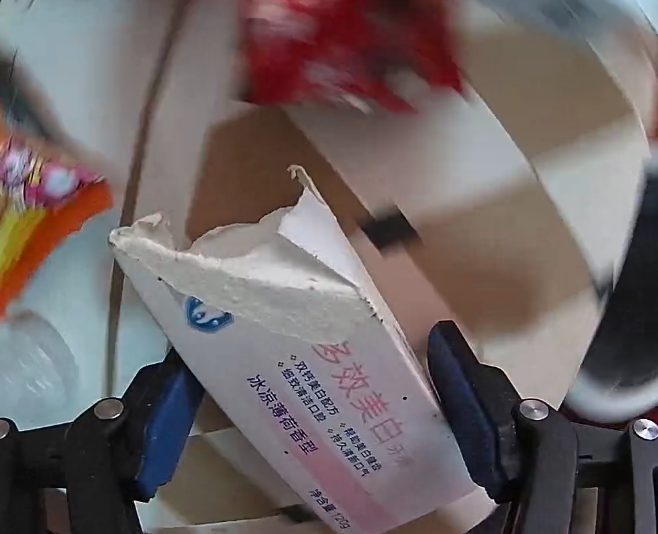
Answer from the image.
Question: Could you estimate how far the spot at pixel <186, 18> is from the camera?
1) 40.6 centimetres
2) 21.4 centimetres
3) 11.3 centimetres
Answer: 3

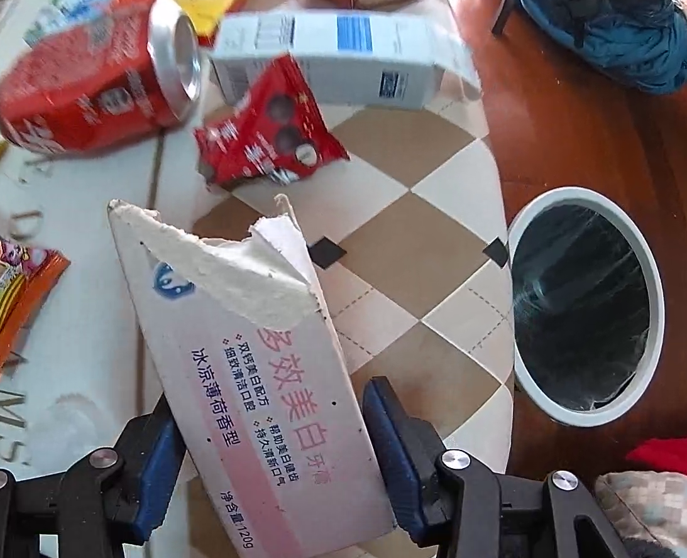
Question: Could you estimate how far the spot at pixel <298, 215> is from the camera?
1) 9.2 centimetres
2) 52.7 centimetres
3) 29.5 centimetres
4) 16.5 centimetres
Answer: 4

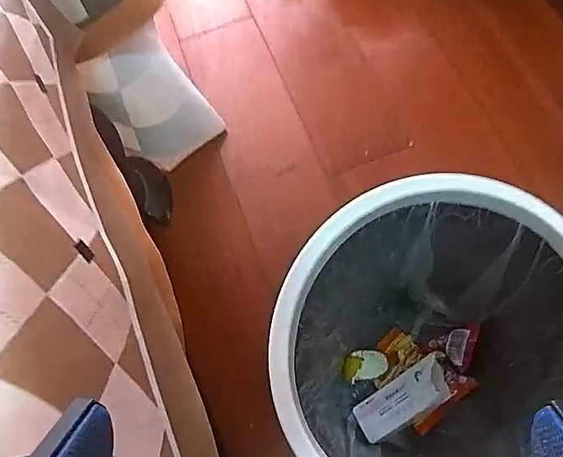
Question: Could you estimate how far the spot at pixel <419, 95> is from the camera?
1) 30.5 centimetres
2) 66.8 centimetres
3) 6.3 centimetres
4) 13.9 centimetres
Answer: 2

